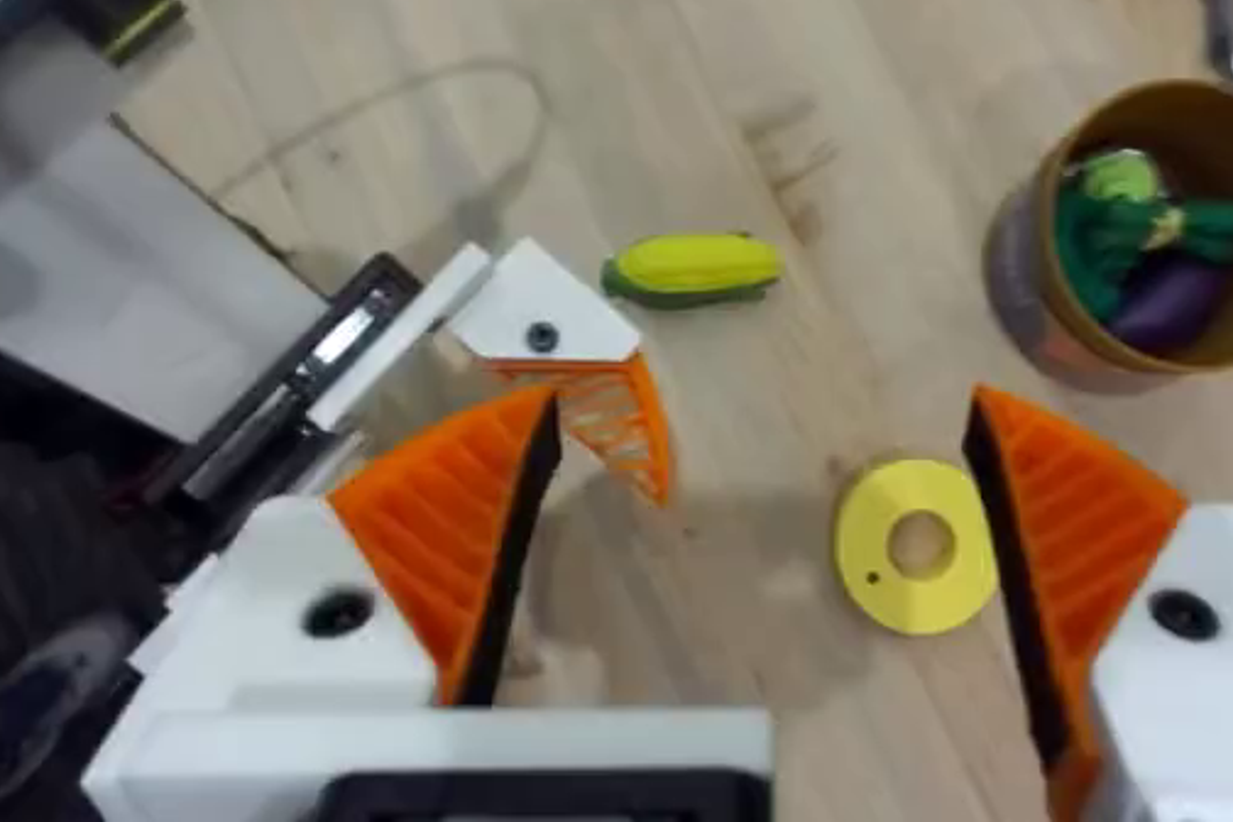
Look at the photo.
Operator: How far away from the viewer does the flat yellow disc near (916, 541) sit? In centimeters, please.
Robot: approx. 47.1 centimeters
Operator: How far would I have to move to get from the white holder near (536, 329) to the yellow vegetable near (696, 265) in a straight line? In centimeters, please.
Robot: approx. 16.4 centimeters
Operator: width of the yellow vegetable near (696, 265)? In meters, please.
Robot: approx. 0.036 meters
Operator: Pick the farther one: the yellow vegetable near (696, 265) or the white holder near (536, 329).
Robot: the yellow vegetable
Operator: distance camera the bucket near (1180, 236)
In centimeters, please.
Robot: approx. 43.3 centimeters
